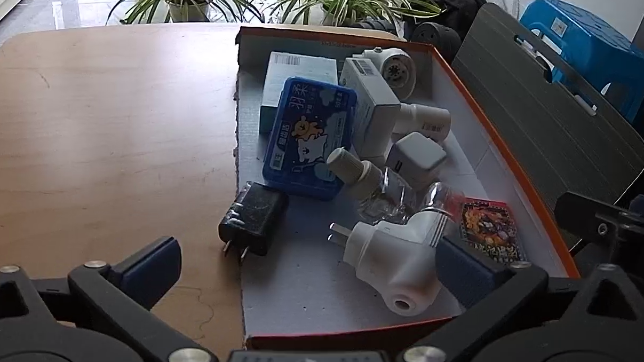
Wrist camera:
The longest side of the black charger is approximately 4.8 centimetres.
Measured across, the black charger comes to 3.4 centimetres.
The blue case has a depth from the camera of 29.2 centimetres.
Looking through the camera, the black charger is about 25.8 centimetres away.
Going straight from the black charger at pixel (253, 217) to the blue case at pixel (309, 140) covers 7.2 centimetres.
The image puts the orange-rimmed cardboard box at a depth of 30.7 centimetres.
